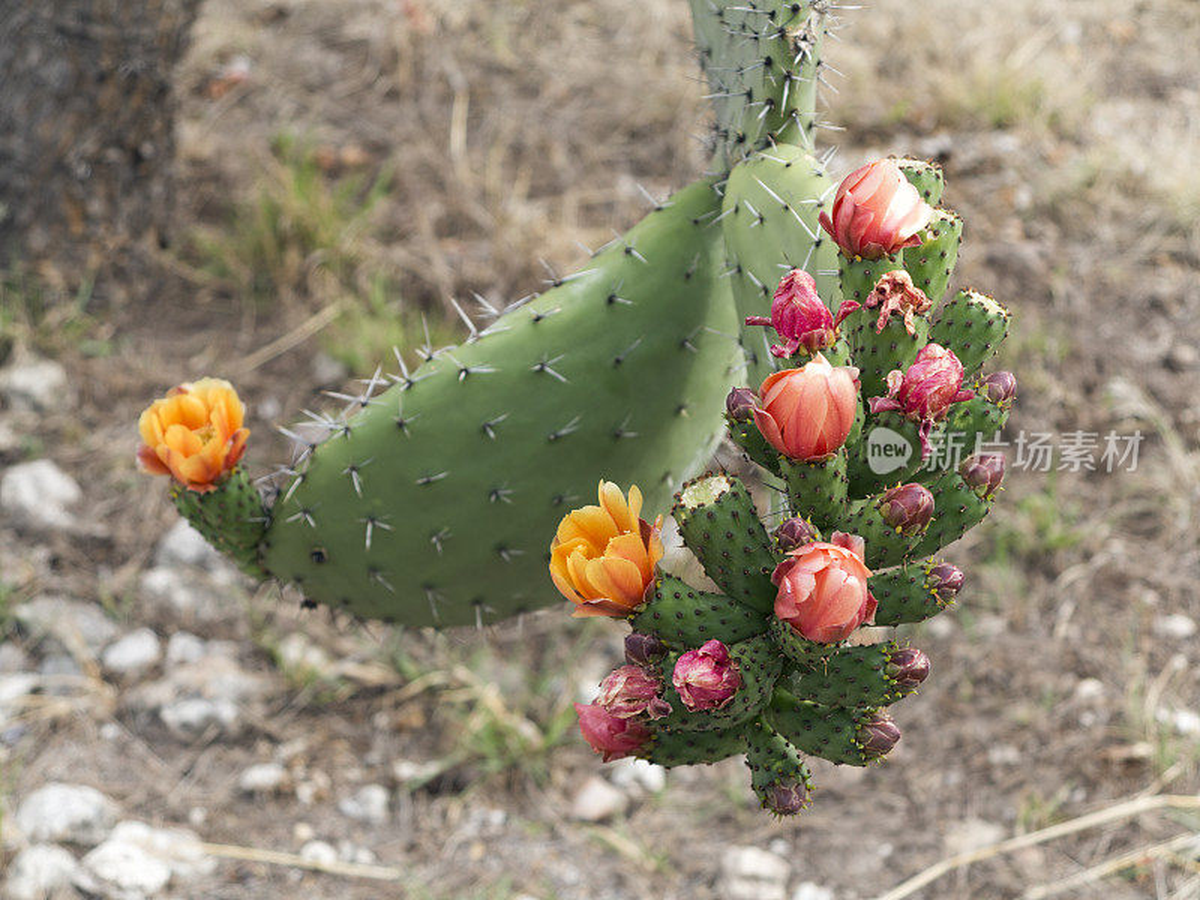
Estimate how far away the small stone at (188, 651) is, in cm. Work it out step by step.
Edge pixels: (166, 649), (205, 649)
Real size ≈ 8.5 cm
Size in pixels = 205 - 166 = 39 px
Focal length ≈ 1170 px
Depth = focal length · real size / size in pixels = 1170 · 8.5 / 39 = 255.0 cm
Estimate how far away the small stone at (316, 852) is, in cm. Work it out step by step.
Edge pixels: (301, 848), (337, 859)
Real size ≈ 7.2 cm
Size in pixels = √((337 - 301)² + (859 - 848)²) = 38 px
Depth = focal length · real size / size in pixels = 1170 · 7.2 / 38 = 221.7 cm
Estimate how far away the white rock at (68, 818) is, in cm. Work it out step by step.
Edge pixels: (17, 810), (118, 818)
Real size ≈ 18.4 cm
Size in pixels = √((118 - 17)² + (818 - 810)²) = 101 px
Depth = focal length · real size / size in pixels = 1170 · 18.4 / 101 = 213.1 cm
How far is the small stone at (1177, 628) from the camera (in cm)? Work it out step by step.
Edge pixels: (1154, 622), (1196, 630)
Real size ≈ 9.5 cm
Size in pixels = √((1196 - 1154)² + (630 - 622)²) = 43 px
Depth = focal length · real size / size in pixels = 1170 · 9.5 / 43 = 258.5 cm
